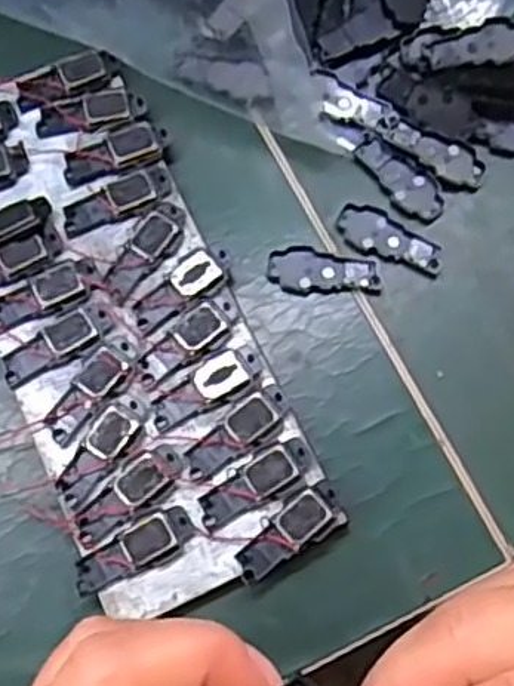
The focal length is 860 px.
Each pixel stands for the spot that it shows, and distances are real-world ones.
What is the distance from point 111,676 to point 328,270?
167mm

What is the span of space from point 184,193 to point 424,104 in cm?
9.3

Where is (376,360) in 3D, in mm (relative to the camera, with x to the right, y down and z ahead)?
(41, 6, 293)

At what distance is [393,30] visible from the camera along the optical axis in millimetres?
328

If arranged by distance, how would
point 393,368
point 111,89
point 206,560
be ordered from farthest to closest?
1. point 111,89
2. point 393,368
3. point 206,560

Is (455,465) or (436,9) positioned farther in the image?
(436,9)

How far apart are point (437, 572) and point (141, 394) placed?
0.111 meters

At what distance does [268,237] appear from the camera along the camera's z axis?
308 millimetres

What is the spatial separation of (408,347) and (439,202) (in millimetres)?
56

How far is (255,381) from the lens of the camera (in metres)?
0.282

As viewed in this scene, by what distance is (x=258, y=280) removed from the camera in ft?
0.995

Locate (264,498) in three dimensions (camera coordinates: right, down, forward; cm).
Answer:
(0.2, 4.9, 26.9)

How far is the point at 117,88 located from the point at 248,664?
216 millimetres

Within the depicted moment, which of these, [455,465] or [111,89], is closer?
[455,465]

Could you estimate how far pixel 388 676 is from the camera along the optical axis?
0.203m

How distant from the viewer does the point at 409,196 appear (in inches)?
12.28

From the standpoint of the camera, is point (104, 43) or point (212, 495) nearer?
point (212, 495)

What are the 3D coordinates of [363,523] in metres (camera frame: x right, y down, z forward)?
(0.034, 0.058, 0.273)

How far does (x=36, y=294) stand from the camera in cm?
29.3

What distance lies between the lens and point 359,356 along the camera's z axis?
29.4 cm

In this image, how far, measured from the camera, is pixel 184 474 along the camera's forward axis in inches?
10.74

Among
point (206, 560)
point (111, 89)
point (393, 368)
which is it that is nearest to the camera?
point (206, 560)

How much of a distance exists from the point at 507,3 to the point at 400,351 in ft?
0.464
